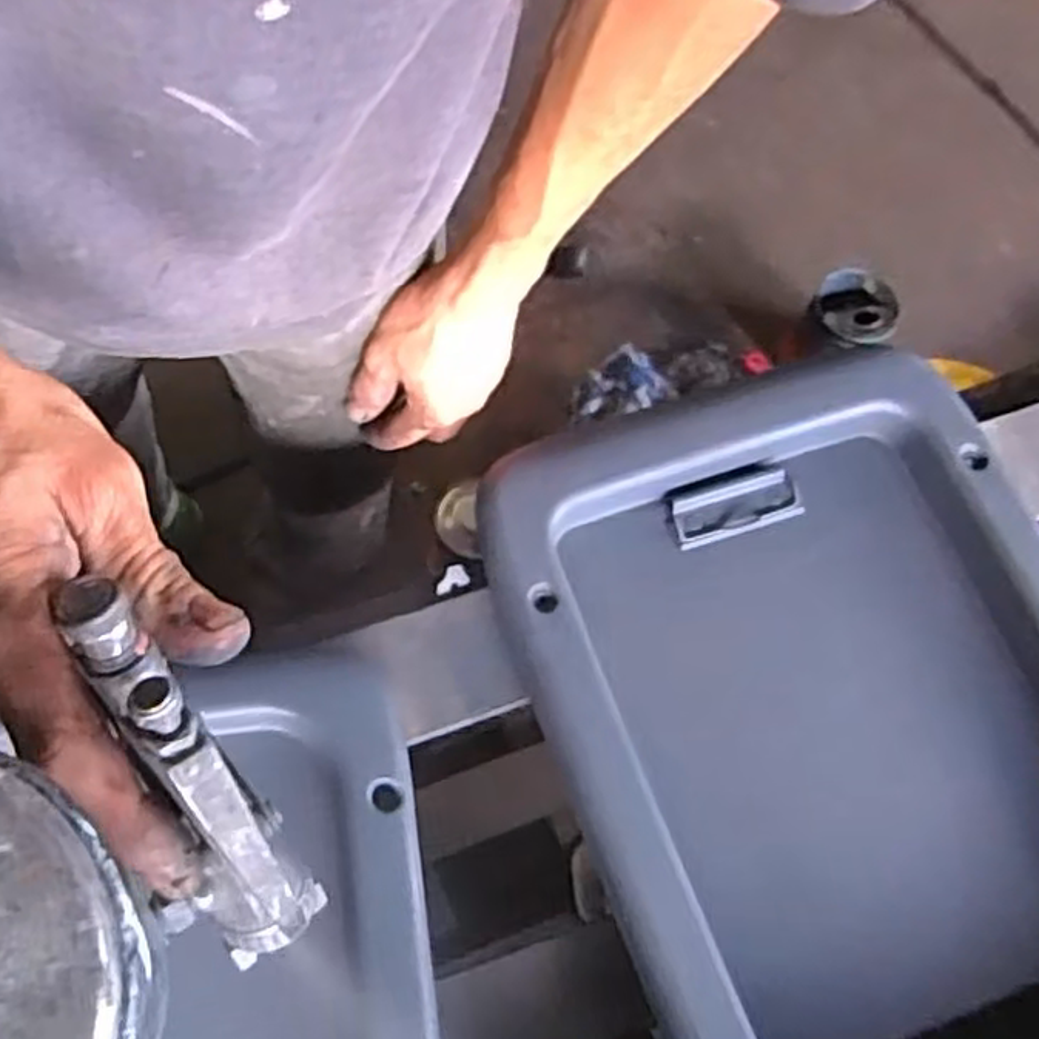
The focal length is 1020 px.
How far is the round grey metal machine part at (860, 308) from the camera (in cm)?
131.4
